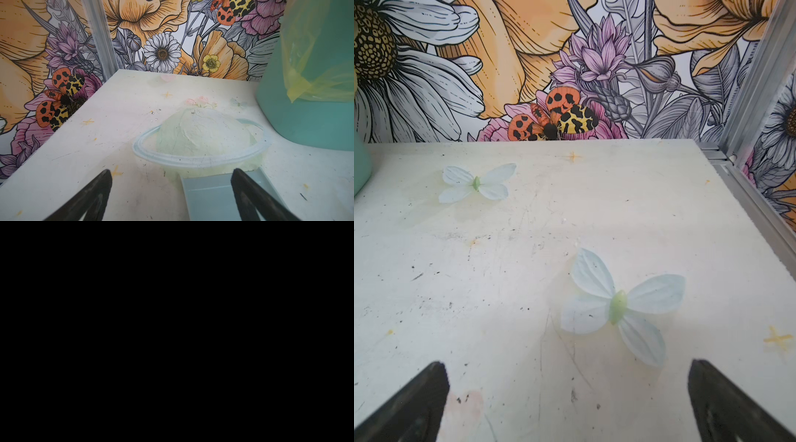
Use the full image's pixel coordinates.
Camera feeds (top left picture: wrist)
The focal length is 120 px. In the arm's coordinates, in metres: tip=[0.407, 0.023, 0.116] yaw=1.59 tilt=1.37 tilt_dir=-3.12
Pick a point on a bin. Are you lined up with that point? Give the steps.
Bin: at (315, 114)
Where the gripper would land if it went straight down: (169, 217)
Gap right in the picture ≈ 0.232 m
Gap up in the picture ≈ 0.105 m
Picture right, in the arm's axes = (cos(yaw), sin(yaw)) = (cos(1.59), sin(1.59)) = (-0.019, 1.000)
Picture up, in the arm's axes = (-sin(yaw), cos(yaw)) = (-1.000, -0.019)
Move = gap right × picture right + gap up × picture up = 0.232 × (-0.019, 1.000) + 0.105 × (-1.000, -0.019) = (-0.109, 0.230) m
Target = tip + move = (0.407, 0.023) + (-0.109, 0.230) = (0.298, 0.253) m
Length of the move = √((-0.109)² + 0.230²) = 0.255 m
Lined up (within 0.02 m)? 0.255 ≥ 0.02, so no
